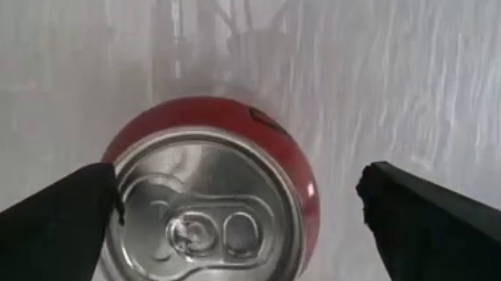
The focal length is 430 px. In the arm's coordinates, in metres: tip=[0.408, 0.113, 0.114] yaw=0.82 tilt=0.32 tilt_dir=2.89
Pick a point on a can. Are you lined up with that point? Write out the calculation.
Can: pixel (207, 252)
Where the gripper would land: (241, 177)
Error right in the image ~ -0.008 m
Error up in the image ~ -0.020 m
Image right, in the arm's axes = (cos(yaw), sin(yaw)) = (cos(0.82), sin(0.82)) = (0.682, 0.731)
Image up, in the arm's axes = (-sin(yaw), cos(yaw)) = (-0.731, 0.682)
Move = error right * image right + error up * image up = -0.008 * (0.682, 0.731) + (-0.020) * (-0.731, 0.682) = (0.009, -0.019) m
New position = tip + move = (0.408, 0.113) + (0.009, -0.019) = (0.417, 0.094) m
Length of the move = sqrt(0.009**2 + (-0.019)**2) = 0.021 m
Lined up (within 0.02 m)? 0.021 >= 0.02, so no
